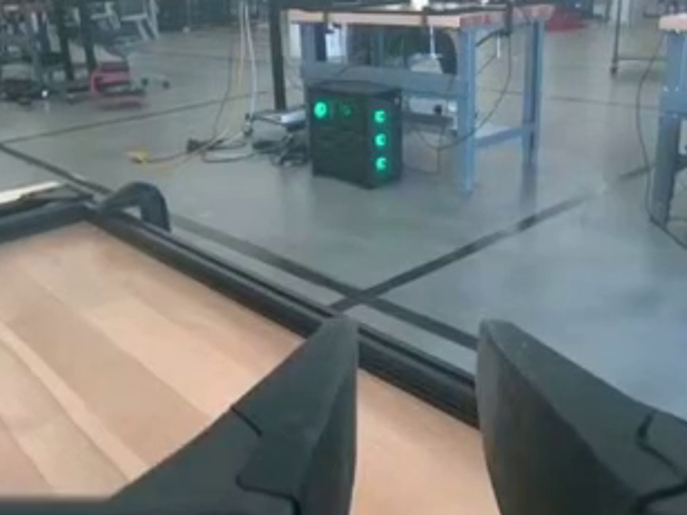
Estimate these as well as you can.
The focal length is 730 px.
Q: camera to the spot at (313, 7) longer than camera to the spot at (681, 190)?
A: yes
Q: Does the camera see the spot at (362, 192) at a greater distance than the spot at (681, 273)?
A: yes
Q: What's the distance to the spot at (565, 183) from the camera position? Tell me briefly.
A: The spot at (565, 183) sits about 3.5 m away.
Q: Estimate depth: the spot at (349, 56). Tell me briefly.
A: Approximately 4.0 m.
